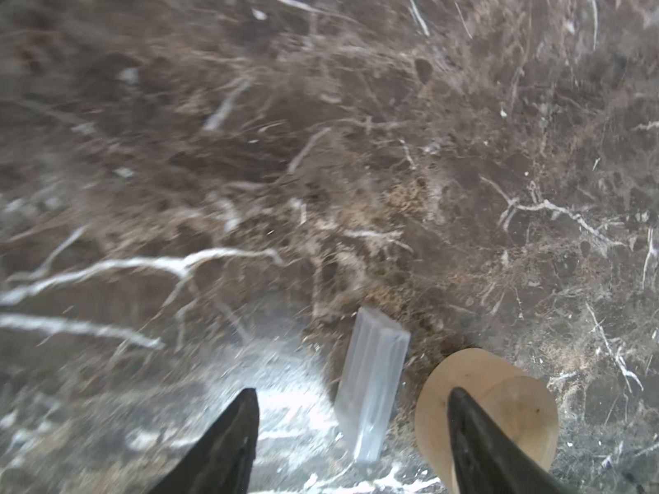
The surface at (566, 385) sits 281 millimeters from the camera.
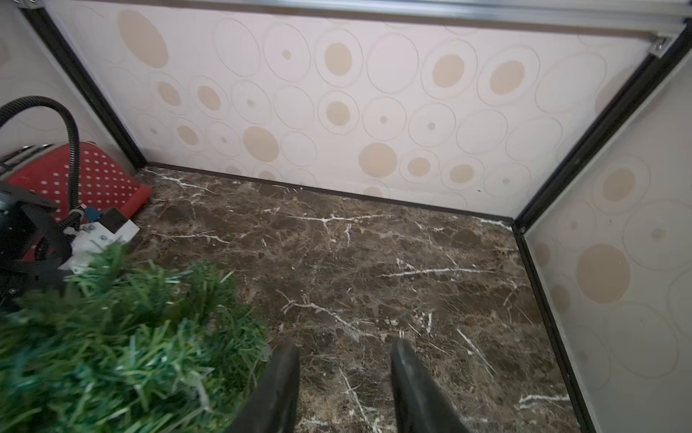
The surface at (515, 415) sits 395 millimeters from the camera.
